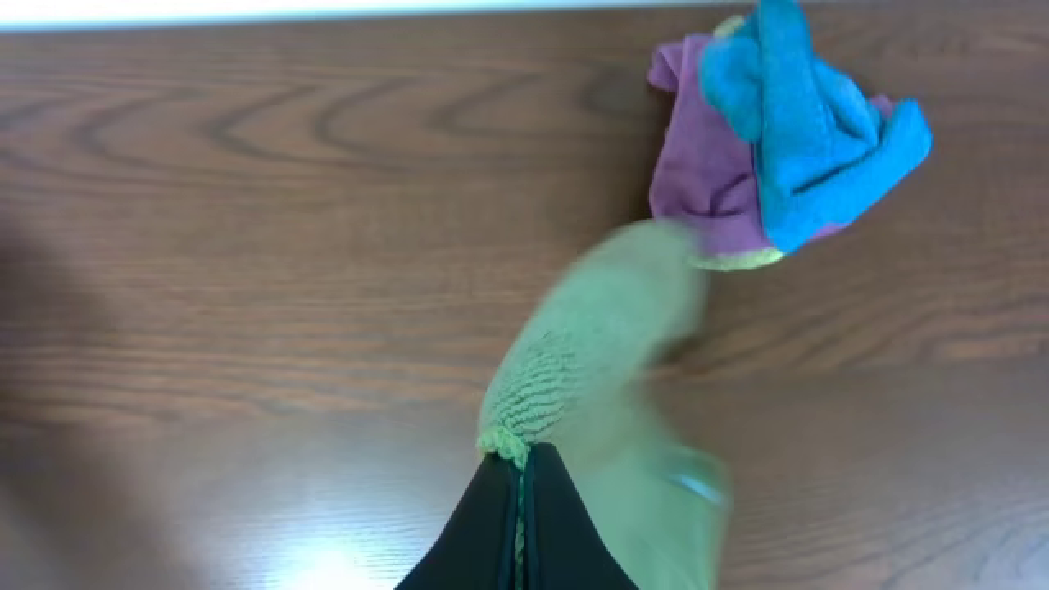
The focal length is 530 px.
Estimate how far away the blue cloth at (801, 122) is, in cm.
38.2
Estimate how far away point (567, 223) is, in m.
0.461
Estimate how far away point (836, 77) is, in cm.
37.2
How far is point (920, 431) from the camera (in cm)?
44.5
